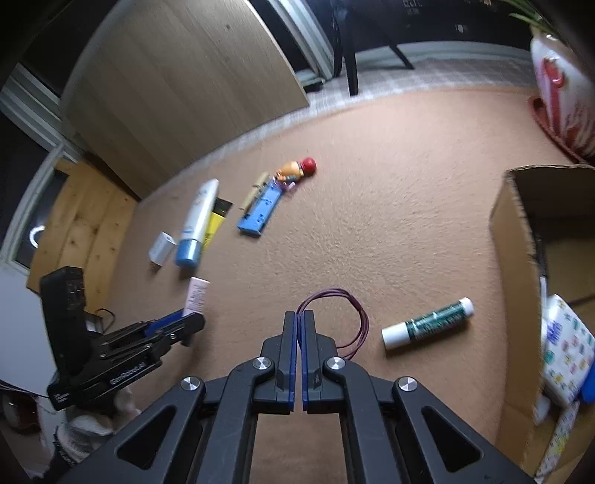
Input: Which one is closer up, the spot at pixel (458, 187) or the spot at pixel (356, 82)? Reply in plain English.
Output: The closer one is the spot at pixel (458, 187).
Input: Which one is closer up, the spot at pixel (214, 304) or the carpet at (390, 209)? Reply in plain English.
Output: The closer one is the carpet at (390, 209).
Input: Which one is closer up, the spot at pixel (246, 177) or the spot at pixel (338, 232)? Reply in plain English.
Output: The closer one is the spot at pixel (338, 232).
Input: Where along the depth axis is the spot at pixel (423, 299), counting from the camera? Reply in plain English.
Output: About 6.2 inches from the camera.
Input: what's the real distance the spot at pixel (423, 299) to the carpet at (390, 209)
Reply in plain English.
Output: I'd say 3.5 inches.
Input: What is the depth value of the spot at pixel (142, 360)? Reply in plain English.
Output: 5.1 inches, roughly.
